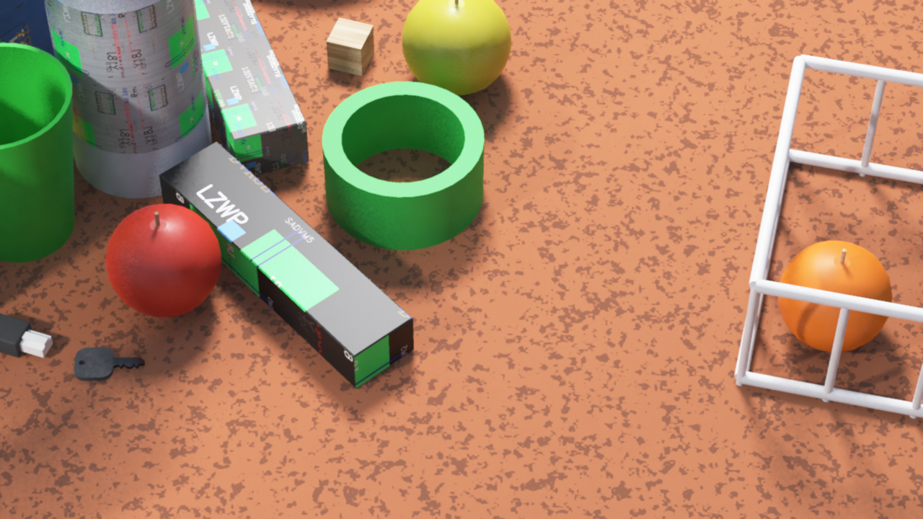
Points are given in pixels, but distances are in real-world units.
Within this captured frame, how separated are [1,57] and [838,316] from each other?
0.515 m

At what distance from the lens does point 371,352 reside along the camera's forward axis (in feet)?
4.019

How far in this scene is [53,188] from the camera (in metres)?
1.261

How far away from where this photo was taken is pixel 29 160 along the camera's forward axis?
1226 millimetres

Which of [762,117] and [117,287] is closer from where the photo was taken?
[117,287]

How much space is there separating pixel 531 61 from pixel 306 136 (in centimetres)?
17.3

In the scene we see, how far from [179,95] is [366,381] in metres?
0.212

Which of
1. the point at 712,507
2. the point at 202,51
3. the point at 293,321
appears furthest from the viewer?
the point at 202,51

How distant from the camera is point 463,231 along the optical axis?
1319mm

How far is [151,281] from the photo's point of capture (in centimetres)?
123.0

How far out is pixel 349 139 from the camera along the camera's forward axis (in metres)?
1.330

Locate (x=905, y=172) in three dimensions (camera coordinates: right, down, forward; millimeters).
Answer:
(279, -55, 1342)

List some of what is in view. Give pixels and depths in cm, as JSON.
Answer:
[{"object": "cube", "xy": [350, 46], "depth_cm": 139.4}]

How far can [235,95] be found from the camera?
134.6 cm

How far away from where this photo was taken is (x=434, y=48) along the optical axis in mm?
1353

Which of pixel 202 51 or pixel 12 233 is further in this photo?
pixel 202 51

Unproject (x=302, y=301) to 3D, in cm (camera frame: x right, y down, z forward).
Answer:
(-9.3, 2.5, 124.2)

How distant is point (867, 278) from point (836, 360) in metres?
0.053
